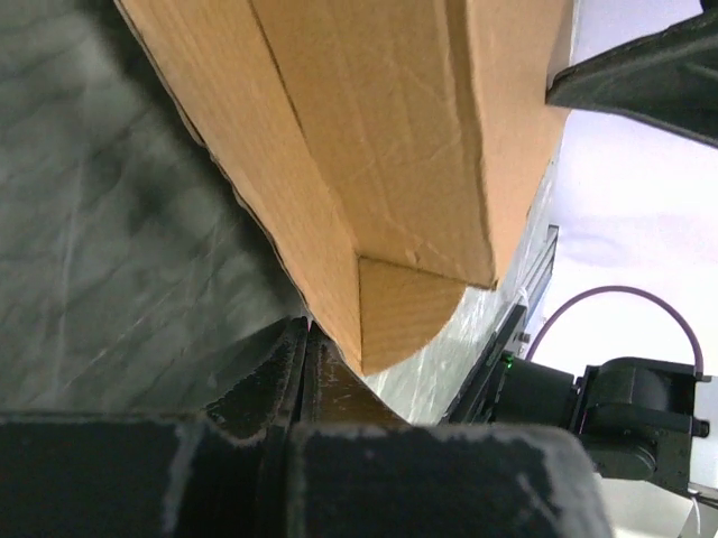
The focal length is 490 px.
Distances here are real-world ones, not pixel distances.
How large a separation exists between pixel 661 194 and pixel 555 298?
7.39 inches

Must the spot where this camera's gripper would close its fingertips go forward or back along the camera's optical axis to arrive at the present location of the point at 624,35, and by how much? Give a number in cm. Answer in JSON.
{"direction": "forward", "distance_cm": 34.6}

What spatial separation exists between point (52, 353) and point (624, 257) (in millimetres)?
649

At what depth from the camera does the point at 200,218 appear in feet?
0.354

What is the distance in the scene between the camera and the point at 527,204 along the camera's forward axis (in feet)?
0.514

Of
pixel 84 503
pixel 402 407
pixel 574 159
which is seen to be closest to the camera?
pixel 84 503

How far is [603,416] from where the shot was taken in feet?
1.171

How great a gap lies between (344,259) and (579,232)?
21.63 inches

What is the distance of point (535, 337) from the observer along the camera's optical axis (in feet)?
2.002

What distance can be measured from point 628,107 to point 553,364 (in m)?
0.623

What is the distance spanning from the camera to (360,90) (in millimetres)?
111

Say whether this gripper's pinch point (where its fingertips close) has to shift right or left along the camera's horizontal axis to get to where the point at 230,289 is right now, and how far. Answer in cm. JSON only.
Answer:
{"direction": "left", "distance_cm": 1.8}

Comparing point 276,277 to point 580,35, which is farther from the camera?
point 580,35

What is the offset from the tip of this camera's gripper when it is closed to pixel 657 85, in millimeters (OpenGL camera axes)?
(108, 76, -7)

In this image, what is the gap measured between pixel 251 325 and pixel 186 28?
0.246ft

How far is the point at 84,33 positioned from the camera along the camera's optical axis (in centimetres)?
7.7

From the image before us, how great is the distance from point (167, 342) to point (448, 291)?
8.4 centimetres

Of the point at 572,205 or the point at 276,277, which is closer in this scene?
the point at 276,277

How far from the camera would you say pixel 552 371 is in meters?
0.410

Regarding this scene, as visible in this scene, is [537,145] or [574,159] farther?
[574,159]

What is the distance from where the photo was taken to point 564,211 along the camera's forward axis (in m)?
0.621

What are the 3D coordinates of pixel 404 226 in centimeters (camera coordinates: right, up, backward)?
(1.3, 1.2, -14.1)

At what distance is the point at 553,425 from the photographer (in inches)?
15.03

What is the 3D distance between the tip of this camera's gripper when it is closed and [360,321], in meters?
0.017

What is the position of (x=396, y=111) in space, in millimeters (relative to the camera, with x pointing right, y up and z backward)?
(8, 36, -112)

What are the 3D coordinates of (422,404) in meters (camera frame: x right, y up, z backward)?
(0.037, -0.080, -0.289)

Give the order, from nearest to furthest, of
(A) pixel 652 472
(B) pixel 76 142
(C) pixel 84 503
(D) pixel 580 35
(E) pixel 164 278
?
(C) pixel 84 503 < (B) pixel 76 142 < (E) pixel 164 278 < (A) pixel 652 472 < (D) pixel 580 35
